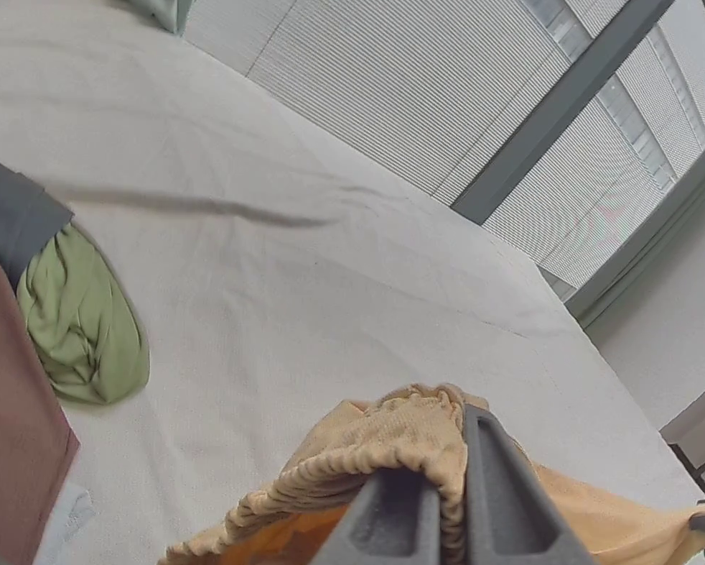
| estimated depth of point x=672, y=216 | 150 cm |
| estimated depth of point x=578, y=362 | 94 cm |
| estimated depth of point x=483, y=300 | 87 cm |
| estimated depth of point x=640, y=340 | 165 cm |
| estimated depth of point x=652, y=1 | 90 cm |
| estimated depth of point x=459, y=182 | 148 cm |
